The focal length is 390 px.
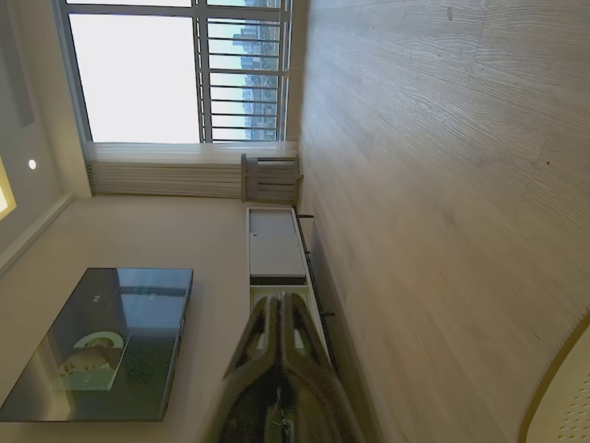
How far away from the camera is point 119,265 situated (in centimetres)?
295.0

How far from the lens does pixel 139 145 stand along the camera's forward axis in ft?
14.090

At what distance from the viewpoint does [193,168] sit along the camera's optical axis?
3.956m

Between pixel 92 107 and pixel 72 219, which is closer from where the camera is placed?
pixel 72 219

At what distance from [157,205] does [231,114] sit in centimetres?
123.4

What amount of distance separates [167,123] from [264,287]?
2.935 m

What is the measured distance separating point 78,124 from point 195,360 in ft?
10.274

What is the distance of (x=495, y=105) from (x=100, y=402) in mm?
1911

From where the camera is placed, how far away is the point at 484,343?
85.2cm

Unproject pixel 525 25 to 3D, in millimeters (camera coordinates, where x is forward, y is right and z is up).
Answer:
(737, 414, 353)

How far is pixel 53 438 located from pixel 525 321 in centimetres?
195.5

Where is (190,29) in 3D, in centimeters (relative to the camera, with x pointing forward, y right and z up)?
(395.7, -103.6, 189.8)

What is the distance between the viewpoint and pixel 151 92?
420.2 centimetres

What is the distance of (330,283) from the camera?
8.074 feet

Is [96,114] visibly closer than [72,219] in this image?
No

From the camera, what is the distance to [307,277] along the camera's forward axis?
213.0cm

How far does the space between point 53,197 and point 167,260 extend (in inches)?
75.72

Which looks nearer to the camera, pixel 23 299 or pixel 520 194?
pixel 520 194

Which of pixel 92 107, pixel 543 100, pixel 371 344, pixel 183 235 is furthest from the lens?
pixel 92 107

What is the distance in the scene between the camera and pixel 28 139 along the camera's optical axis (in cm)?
369.6

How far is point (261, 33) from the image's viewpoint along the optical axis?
3889 mm

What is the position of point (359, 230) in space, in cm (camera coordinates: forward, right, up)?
(181.8, 29.1, -4.4)

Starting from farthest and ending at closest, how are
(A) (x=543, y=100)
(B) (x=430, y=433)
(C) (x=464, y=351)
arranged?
(B) (x=430, y=433)
(C) (x=464, y=351)
(A) (x=543, y=100)
